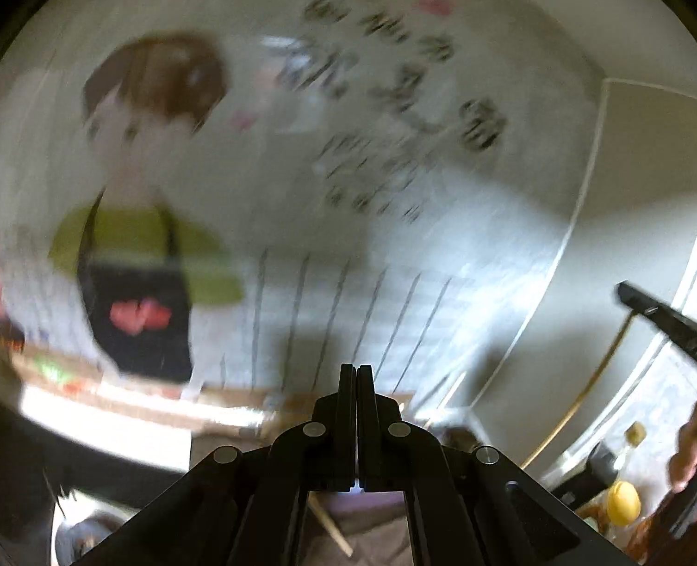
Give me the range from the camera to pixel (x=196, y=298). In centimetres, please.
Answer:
Around 26.9 cm.
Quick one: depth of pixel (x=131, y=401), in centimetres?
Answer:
Around 31.3 cm.
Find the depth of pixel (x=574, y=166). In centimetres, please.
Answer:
Around 26.9 cm.
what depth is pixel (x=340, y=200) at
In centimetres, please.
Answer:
Around 25.1 cm.
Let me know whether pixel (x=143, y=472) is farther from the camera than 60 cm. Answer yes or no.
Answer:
No.
